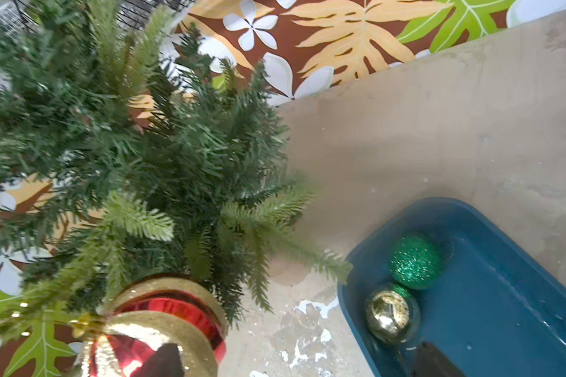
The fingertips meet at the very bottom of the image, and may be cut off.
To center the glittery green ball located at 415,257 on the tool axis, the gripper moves 0.123 m to the right and 0.100 m down.
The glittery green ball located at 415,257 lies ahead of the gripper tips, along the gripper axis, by 0.180 m.
